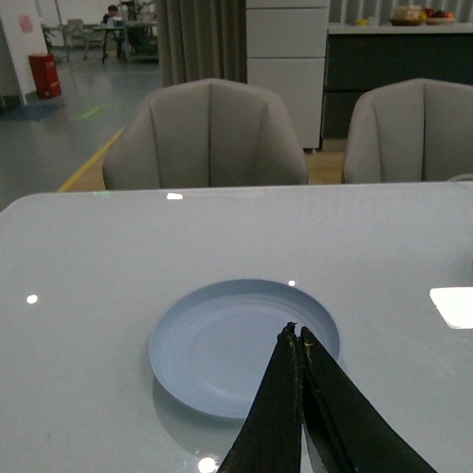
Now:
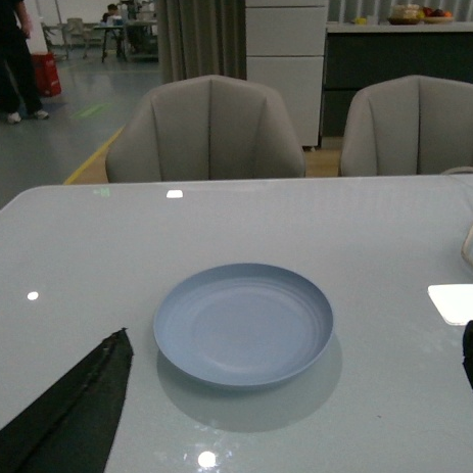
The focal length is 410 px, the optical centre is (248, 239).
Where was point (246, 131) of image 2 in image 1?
[247, 136]
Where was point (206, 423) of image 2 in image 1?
[205, 458]
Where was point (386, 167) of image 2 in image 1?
[391, 173]
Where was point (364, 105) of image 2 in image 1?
[368, 109]
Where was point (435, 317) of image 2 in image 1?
[447, 337]
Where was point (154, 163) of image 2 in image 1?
[153, 169]
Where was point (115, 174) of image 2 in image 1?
[113, 180]
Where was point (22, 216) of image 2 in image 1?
[16, 225]
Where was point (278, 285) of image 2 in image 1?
[281, 302]
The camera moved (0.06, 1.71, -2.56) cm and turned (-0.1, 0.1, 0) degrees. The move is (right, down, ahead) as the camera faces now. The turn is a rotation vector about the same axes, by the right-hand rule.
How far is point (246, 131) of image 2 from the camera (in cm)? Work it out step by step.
Same point in image 1: (247, 136)
Lens distortion: small
Without the rotation = (247, 136) rotated by (0.1, -0.1, 0) degrees = (246, 135)
Parallax in y = 135 − 131 = 4 px, too small to triangulate
Depth ≈ 100.1 cm
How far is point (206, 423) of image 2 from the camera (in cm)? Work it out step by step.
Same point in image 1: (205, 458)
Lens distortion: small
Without the rotation = (205, 458) rotated by (0.1, -0.1, 0) degrees = (204, 457)
Parallax in y = 457 − 423 = 34 px
Pixels from centre = 457 − 239 = 218 px
Depth = (focal length × move down − pixels from centre × move ahead) ÷ parallax = (410 × 1.71 − 218 × (-2.56)) ÷ 34 = (701.1 − (-558.08)) ÷ 34 = 1259.18 ÷ 34 = 37.0 cm
